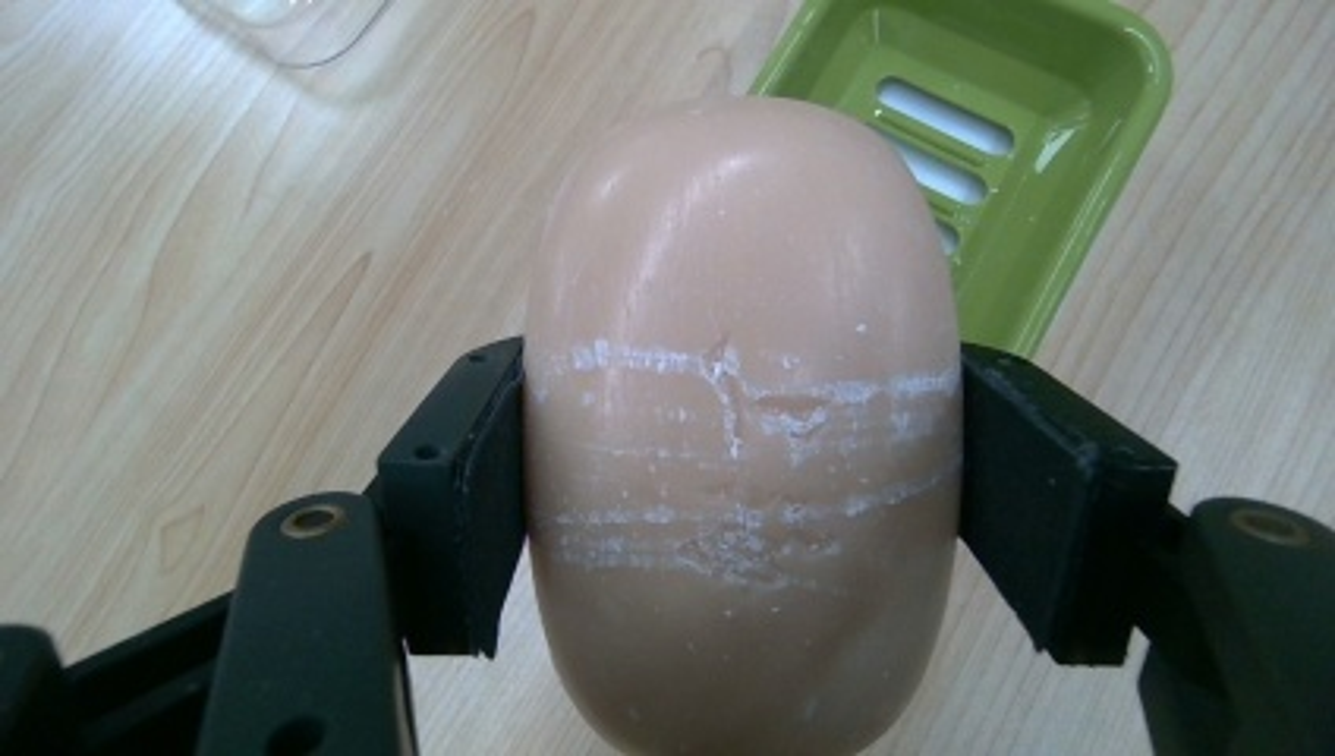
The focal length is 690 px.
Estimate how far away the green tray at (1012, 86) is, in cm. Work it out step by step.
Actual size ≈ 9.6 cm
Opposite edges: (788, 35), (1109, 209)
Size in pixels = √((1109 - 788)² + (209 - 35)²) = 365 px
Distance from the camera = focal length × actual size / size in pixels = 690 × 9.6 / 365 = 18.1 cm
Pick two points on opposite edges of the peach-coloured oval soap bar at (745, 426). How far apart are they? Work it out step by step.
Actual size ≈ 5.3 cm
Opposite edges: (527, 426), (958, 426)
Size in pixels = 958 - 527 = 431 px
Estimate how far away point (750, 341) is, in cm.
7.6
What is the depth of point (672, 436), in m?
0.07
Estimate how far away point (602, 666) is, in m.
0.08
